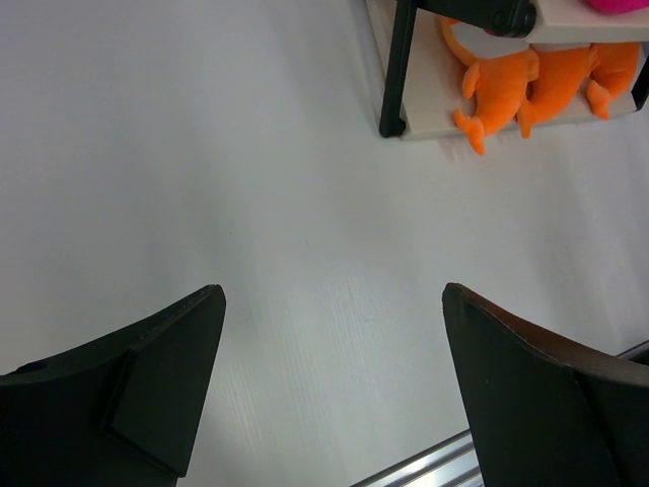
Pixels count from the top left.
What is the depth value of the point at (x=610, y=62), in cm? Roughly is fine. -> about 60 centimetres
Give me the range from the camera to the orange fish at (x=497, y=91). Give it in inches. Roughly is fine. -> about 20 inches
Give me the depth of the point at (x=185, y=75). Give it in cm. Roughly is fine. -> about 44 centimetres
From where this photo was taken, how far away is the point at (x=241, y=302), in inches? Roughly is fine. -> about 17 inches
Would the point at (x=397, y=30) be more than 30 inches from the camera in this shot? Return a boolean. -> false
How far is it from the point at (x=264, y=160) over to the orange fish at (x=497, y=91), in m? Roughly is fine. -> about 0.31 metres
